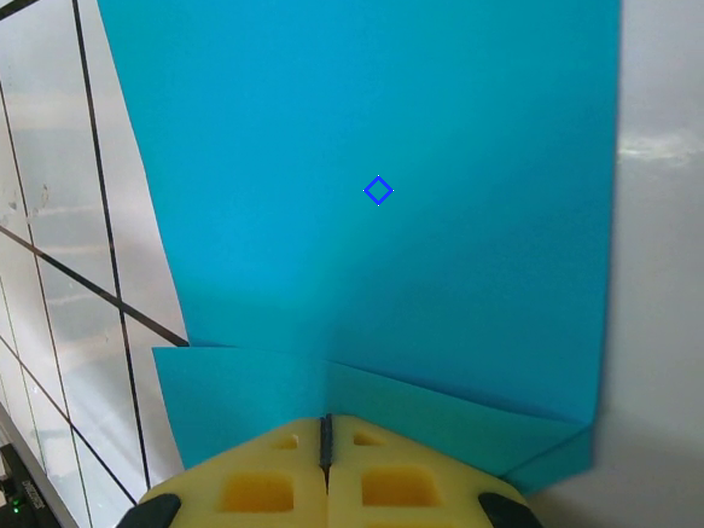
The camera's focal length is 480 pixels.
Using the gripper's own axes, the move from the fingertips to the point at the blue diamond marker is 7 mm right, 50 mm up and 2 mm forward.
